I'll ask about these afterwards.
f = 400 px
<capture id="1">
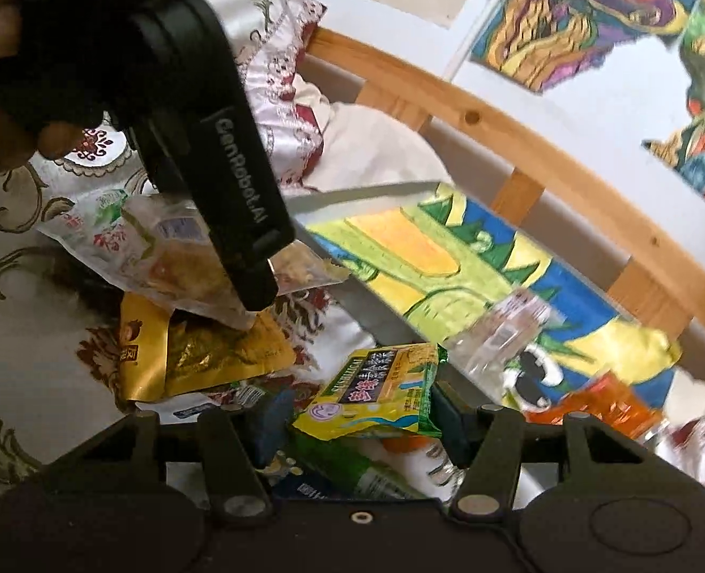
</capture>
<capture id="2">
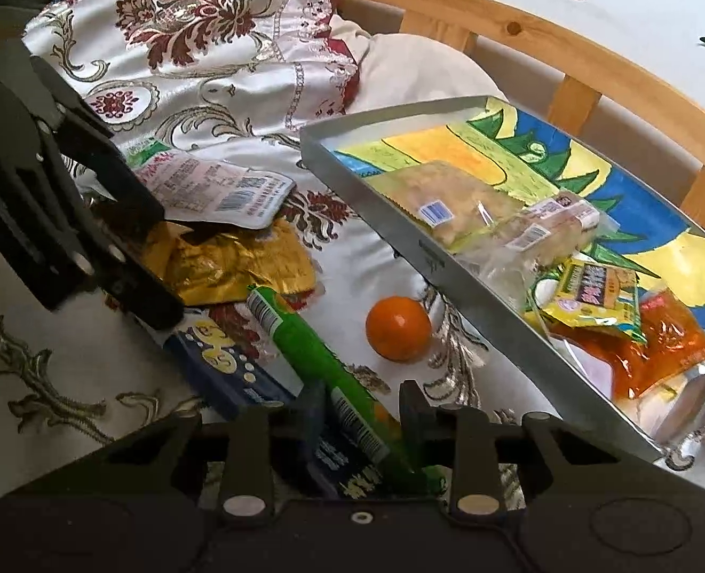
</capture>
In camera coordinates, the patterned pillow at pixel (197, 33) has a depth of thirty-seven centimetres.
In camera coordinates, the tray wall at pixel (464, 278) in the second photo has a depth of twenty-one centimetres.
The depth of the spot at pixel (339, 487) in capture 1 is sixteen centimetres.
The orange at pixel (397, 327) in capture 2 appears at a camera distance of nineteen centimetres.
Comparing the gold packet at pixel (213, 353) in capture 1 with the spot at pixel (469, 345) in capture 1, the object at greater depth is the spot at pixel (469, 345) in capture 1.
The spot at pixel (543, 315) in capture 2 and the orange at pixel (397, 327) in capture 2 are seven centimetres apart.
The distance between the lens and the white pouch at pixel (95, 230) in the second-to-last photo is twenty-one centimetres.
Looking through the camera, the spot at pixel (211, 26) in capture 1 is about eight centimetres away.
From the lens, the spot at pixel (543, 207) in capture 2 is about twenty-five centimetres away.
